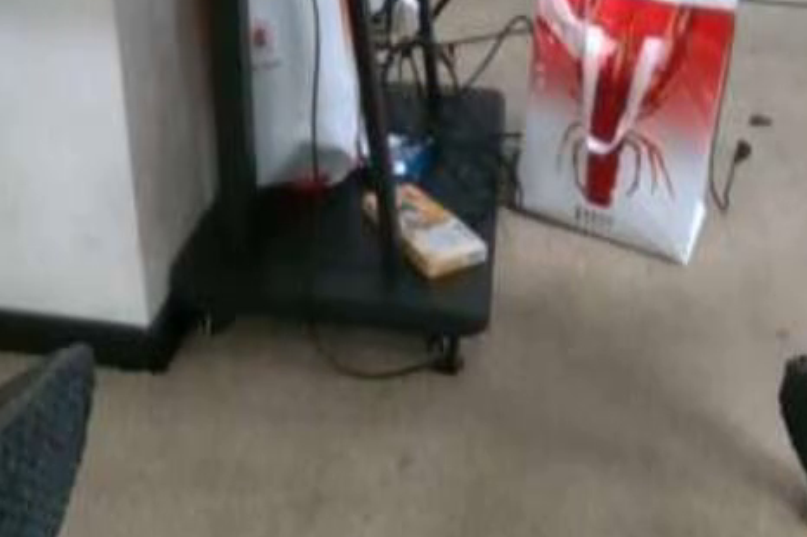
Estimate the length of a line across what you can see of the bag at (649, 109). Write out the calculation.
Real span ≈ 26.9 cm
Edge pixels: (531, 91), (716, 120)
Span in pixels = √((716 − 531)² + (120 − 91)²) = 187 px
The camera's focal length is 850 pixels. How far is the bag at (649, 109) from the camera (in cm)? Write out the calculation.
Distance from the camera = focal length × real span ÷ span in pixels = 850 × 26.9 ÷ 187 = 122.3 cm
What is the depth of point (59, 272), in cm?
103.6
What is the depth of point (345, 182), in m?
1.256
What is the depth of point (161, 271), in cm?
106.7
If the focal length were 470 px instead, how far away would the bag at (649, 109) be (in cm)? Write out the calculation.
Distance from the camera = focal length × real span ÷ span in pixels = 470 × 26.9 ÷ 187 = 67.6 cm
